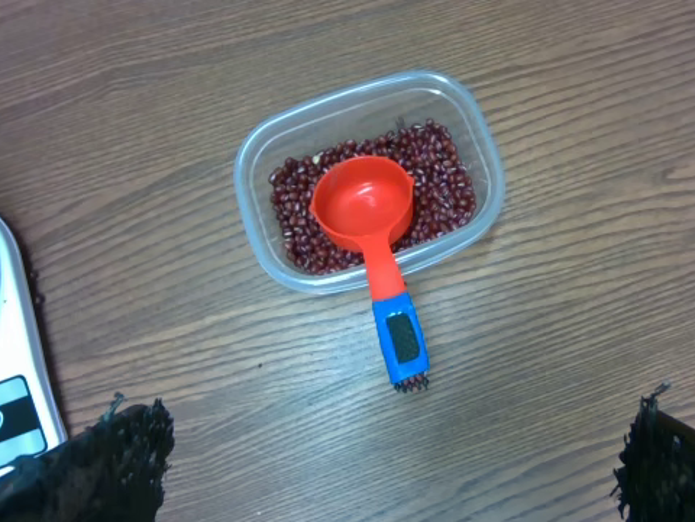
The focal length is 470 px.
Does the direction the gripper faces take it within 2 centimetres of the bowl located at (401, 99)?
No
I need to know which of the scoop and the white scale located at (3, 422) is closer to the gripper fingertips.
The scoop
Along the approach axis only, how far from the fingertips to the bowl located at (401, 99)? In cm, please.
Approx. 25.0 centimetres
